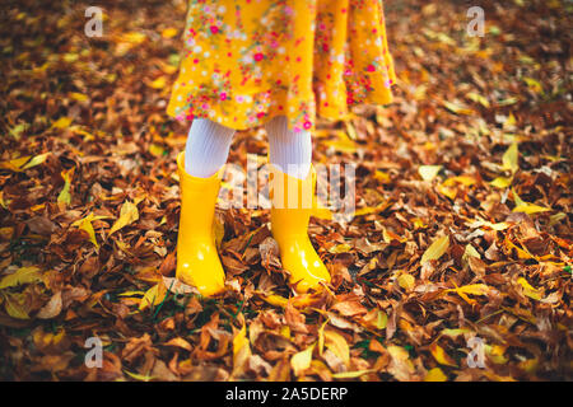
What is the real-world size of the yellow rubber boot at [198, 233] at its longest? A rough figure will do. My estimate is 0.22 m.
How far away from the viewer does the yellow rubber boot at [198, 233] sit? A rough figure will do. Approximately 0.93 m.
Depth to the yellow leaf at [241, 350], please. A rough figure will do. About 0.82 m.
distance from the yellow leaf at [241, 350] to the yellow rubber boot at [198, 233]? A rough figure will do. I'd say 0.20 m.
